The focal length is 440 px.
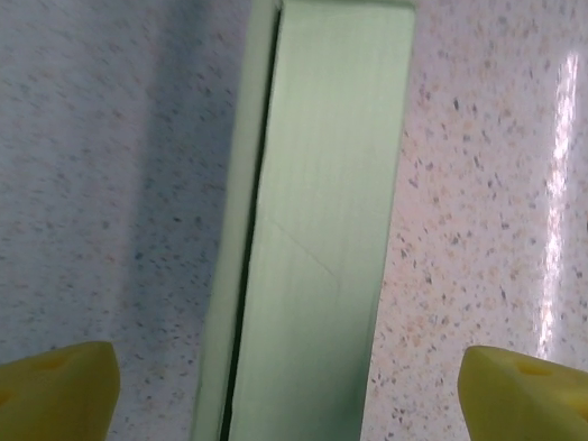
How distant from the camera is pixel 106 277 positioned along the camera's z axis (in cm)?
24.0

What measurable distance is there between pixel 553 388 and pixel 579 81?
0.194 m

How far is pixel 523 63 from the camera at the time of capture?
215 millimetres

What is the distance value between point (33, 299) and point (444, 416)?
0.755 ft

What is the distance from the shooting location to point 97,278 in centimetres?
24.1

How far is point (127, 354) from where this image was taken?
0.237 m

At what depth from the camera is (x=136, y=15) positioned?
0.799 ft

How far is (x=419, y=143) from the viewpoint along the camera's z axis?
0.726 feet

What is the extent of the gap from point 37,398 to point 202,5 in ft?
0.746

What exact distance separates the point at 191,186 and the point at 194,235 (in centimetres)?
2.6

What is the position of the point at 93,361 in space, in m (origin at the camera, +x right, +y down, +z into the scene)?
(-0.039, 0.027, 0.083)

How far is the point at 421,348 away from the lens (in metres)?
0.218

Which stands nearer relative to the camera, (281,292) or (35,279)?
(281,292)

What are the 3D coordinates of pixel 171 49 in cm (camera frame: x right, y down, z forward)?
(-6.9, -9.6, 24.0)

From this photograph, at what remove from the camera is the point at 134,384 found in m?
0.236

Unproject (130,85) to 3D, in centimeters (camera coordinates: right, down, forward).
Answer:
(-9.3, -7.6, 24.2)

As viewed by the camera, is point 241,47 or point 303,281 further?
point 241,47

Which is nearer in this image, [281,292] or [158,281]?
[281,292]

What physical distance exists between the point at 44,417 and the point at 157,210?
0.583 ft

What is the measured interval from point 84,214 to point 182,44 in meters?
0.111

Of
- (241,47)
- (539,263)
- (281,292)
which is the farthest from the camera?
(241,47)

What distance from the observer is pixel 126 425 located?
23.6cm

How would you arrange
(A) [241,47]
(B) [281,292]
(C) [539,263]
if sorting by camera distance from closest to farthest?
(B) [281,292] → (C) [539,263] → (A) [241,47]
